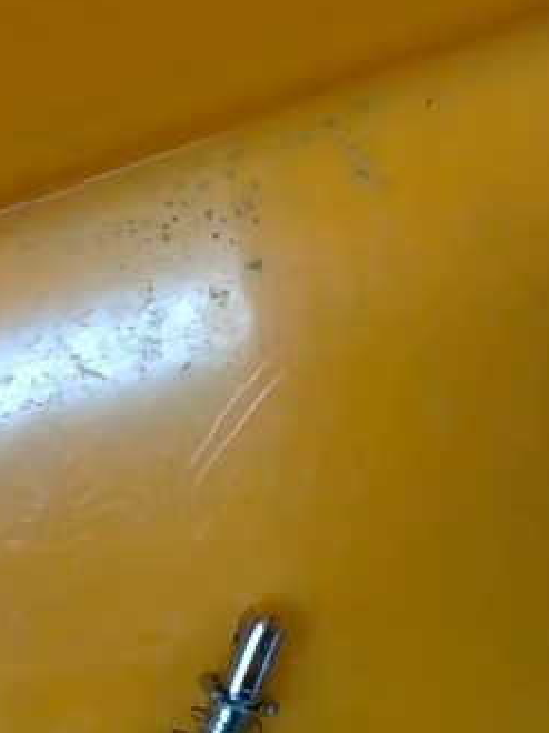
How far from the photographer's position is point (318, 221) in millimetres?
101

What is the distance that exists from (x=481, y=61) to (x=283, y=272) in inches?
1.18

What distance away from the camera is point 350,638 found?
10.0 centimetres

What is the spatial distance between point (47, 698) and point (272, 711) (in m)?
0.028

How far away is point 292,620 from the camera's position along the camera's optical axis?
0.100 m

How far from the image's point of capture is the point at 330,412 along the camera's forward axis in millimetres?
101

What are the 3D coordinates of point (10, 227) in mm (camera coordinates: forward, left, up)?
(103, 31, 16)

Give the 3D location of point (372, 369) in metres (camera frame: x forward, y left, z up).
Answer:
(0.100, -0.011, -0.001)

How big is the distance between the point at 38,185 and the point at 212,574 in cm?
5.0

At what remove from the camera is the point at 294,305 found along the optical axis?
101 mm

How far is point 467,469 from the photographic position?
3.91 inches

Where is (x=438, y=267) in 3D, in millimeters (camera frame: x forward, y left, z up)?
(100, -18, 10)

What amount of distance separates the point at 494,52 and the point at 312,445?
1.81 inches

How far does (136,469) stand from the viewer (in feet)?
0.335

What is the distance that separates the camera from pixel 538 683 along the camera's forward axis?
9.8 centimetres

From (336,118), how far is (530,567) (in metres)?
0.054

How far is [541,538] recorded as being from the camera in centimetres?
9.9
